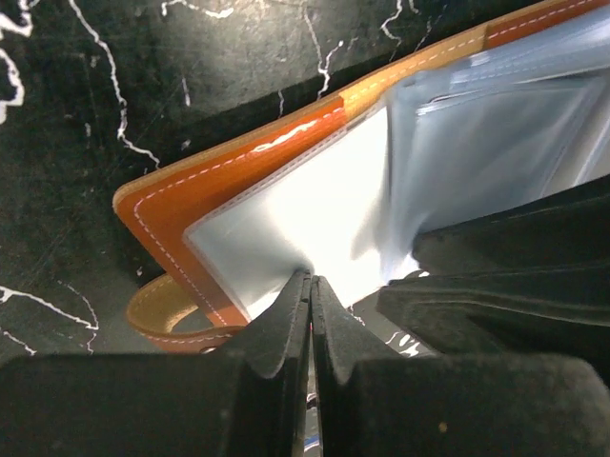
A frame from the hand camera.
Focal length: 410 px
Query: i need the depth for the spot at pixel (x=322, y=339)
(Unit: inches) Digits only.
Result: 3.4
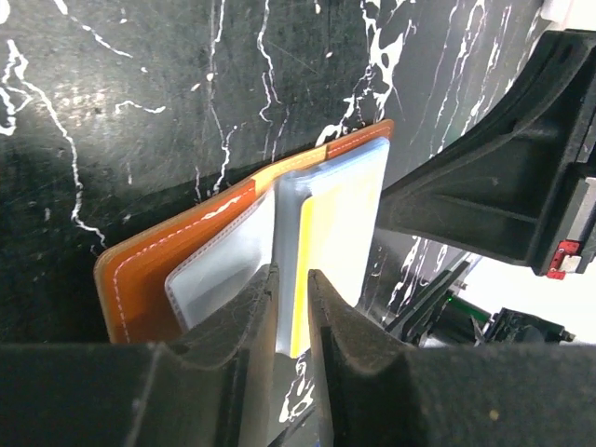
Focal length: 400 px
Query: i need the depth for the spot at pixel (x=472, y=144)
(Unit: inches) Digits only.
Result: 7.5
